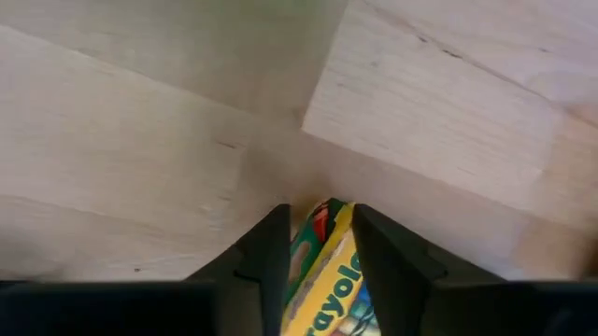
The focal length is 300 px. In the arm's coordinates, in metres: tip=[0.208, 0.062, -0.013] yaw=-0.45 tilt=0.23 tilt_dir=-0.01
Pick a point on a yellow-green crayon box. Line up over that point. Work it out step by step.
Yellow-green crayon box: pixel (326, 257)
Going straight down, the gripper lands at: (327, 217)
Offset right in the image ≈ -0.002 m
Offset up in the image ≈ -0.012 m
Image right, in the arm's axes = (cos(yaw), sin(yaw)) = (cos(-0.45), sin(-0.45)) = (0.900, -0.435)
Image up, in the arm's axes = (-sin(yaw), cos(yaw)) = (0.435, 0.900)
Move = offset right × image right + offset up × image up = -0.002 × (0.900, -0.435) + (-0.012) × (0.435, 0.900) = (-0.007, -0.010) m
Target = tip + move = (0.208, 0.062) + (-0.007, -0.010) = (0.201, 0.052) m
Length of the move = √((-0.007)² + (-0.010)²) = 0.012 m
Lined up before the move (within 0.02 m)? 0.012 < 0.02, so yes
